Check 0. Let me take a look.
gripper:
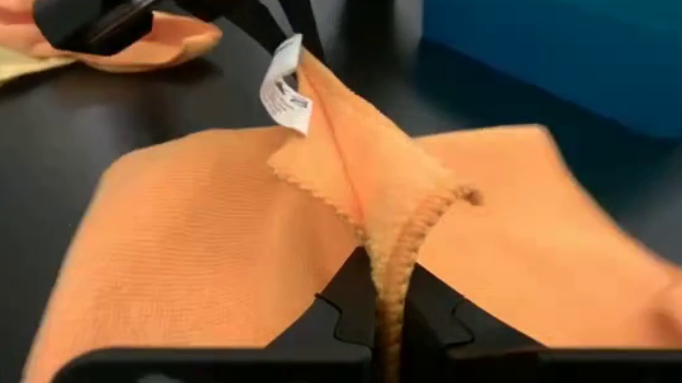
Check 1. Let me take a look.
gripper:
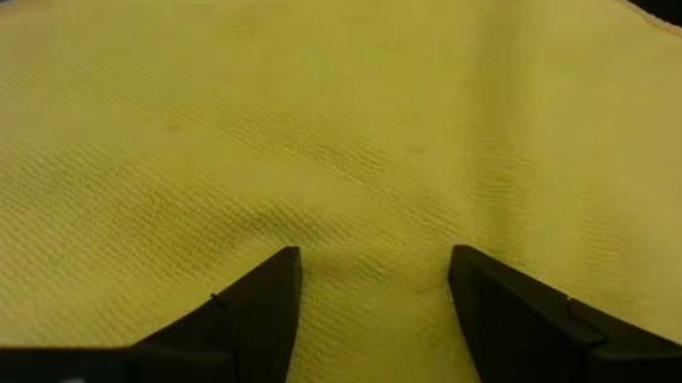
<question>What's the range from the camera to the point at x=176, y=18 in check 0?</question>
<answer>314 mm</answer>
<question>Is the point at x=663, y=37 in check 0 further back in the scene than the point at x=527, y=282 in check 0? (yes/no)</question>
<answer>yes</answer>
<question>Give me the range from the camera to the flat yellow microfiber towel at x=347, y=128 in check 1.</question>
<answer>131 mm</answer>
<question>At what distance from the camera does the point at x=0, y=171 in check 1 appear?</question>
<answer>121 mm</answer>
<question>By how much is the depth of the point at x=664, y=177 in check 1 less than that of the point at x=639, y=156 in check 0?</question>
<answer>128 mm</answer>
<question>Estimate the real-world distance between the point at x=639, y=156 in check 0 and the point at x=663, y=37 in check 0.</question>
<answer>69 mm</answer>
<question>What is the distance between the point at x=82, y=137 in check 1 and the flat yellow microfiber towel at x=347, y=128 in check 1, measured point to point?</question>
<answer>83 mm</answer>
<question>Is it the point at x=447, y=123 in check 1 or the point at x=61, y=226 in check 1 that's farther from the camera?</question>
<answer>the point at x=447, y=123 in check 1</answer>
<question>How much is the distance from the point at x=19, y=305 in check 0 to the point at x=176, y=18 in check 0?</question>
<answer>244 mm</answer>
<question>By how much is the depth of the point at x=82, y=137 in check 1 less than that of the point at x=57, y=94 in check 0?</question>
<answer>133 mm</answer>
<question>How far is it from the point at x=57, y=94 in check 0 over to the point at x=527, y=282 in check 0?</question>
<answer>292 mm</answer>
